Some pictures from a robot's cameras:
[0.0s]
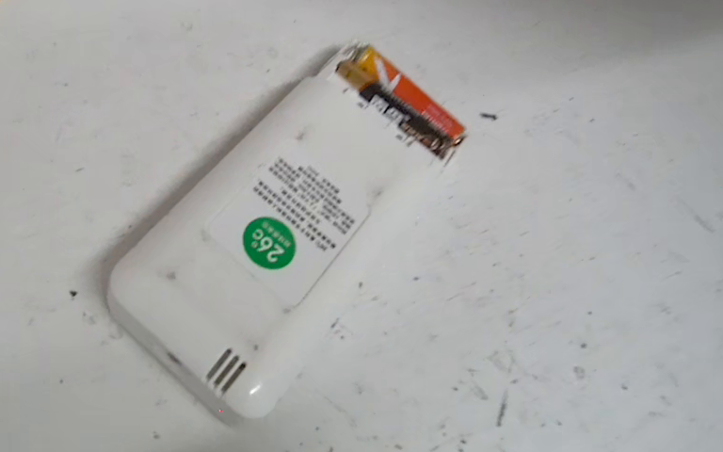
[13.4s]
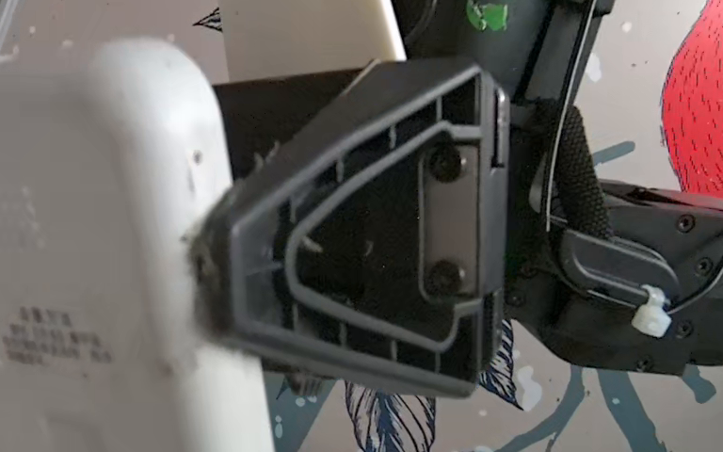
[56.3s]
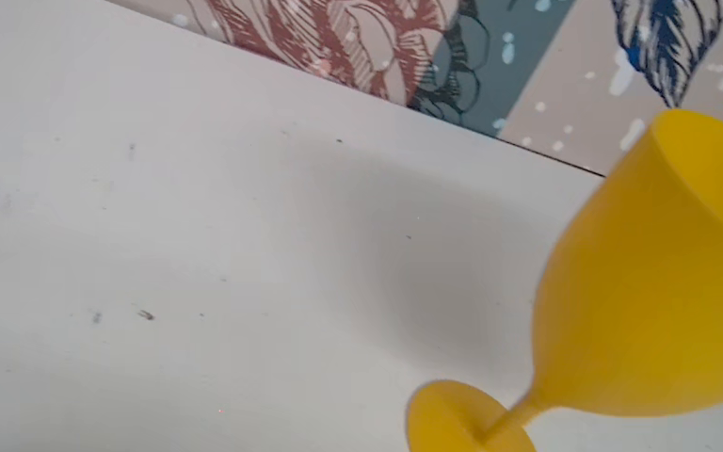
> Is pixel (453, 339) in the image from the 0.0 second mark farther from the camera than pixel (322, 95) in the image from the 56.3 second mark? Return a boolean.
False
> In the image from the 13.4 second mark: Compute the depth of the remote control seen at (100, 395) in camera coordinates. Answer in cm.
8.5 centimeters
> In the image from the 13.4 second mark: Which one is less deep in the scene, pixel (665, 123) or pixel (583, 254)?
Pixel (583, 254)
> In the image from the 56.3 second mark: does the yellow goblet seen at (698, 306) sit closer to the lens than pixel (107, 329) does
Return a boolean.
True
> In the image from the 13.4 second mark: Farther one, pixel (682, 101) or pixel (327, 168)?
Pixel (682, 101)
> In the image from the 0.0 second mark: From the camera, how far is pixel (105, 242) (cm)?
17.1 centimeters
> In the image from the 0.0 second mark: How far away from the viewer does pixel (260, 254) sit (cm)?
16.8 centimeters
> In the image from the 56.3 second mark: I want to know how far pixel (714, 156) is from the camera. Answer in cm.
26.6 centimeters
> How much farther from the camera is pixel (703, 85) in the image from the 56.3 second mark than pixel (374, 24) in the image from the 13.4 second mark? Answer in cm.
45.4 centimeters
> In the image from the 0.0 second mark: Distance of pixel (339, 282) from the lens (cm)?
17.6 centimeters
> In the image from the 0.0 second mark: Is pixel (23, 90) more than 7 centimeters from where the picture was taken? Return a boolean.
True
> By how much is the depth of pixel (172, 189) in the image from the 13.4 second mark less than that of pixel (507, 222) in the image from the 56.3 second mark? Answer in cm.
41.6 centimeters
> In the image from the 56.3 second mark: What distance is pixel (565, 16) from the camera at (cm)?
55.8 centimeters
